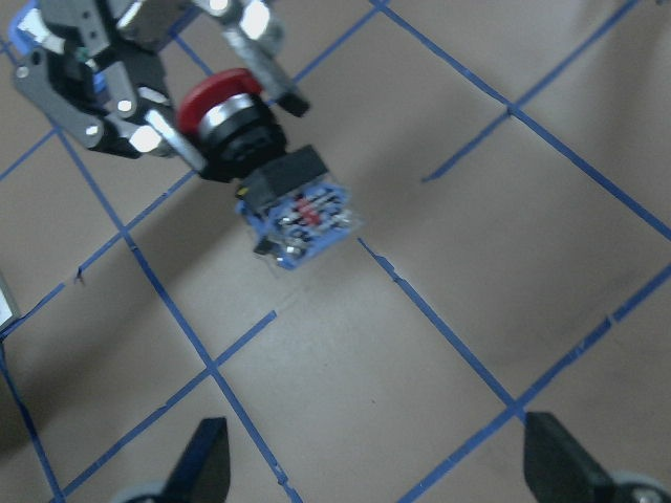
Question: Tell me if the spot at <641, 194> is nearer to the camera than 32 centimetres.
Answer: no

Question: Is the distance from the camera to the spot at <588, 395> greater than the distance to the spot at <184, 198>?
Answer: no

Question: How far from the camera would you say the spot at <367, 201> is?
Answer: roughly 62.3 centimetres

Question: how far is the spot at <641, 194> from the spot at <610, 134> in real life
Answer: roughly 8.2 centimetres

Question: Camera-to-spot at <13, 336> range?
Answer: roughly 69.1 centimetres

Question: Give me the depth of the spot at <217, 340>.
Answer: roughly 61.4 centimetres

